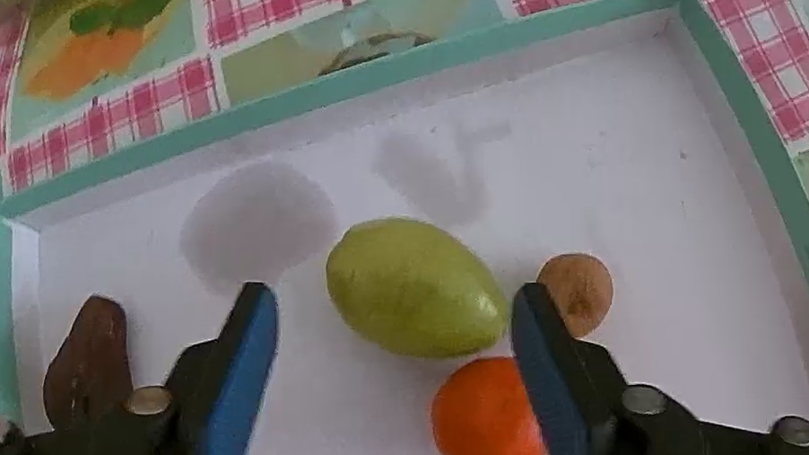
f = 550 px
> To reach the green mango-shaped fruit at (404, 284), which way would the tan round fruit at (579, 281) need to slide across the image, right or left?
left
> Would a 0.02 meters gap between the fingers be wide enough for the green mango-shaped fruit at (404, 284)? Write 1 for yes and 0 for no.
0
